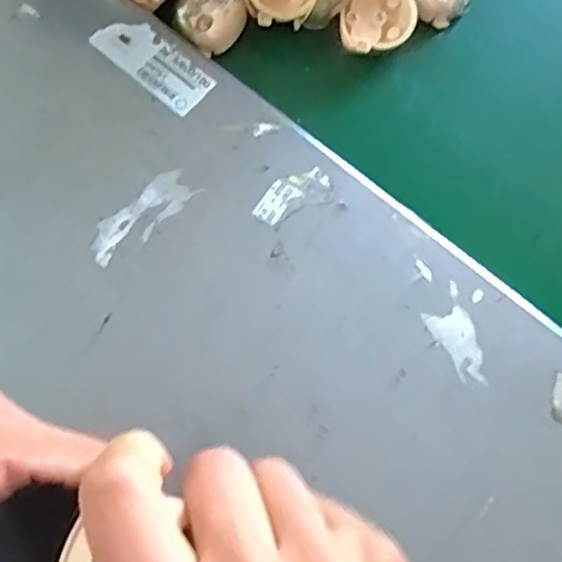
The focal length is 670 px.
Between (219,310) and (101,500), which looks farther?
(219,310)

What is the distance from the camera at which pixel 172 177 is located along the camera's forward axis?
14.82 inches

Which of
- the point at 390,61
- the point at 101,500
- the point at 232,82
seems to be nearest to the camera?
the point at 101,500

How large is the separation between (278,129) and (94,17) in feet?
0.452

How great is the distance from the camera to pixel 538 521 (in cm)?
35.1

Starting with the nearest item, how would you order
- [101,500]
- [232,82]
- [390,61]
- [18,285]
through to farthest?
1. [101,500]
2. [18,285]
3. [232,82]
4. [390,61]

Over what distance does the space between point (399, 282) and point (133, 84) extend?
0.636 ft

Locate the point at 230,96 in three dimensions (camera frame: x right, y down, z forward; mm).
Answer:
(-31, -110, 394)

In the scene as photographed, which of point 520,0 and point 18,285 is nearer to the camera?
point 18,285

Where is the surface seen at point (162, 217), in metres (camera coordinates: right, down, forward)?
(-0.067, -0.036, 0.371)

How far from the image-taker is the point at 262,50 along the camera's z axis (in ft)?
1.421

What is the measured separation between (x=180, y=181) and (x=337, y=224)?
0.302 feet

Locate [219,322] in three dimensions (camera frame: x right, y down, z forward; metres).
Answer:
(-0.034, 0.022, 0.363)

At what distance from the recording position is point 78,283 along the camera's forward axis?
0.356m

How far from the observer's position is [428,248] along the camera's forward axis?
38.1 cm

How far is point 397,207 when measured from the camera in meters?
0.390

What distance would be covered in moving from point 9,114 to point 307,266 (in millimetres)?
198

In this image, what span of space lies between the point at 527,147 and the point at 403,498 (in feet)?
0.766

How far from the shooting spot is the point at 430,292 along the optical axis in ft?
1.227

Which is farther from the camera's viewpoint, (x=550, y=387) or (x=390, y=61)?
(x=390, y=61)

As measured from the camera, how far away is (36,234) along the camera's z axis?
0.363m

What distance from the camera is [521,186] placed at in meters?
0.431

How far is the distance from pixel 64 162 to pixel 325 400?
197 millimetres
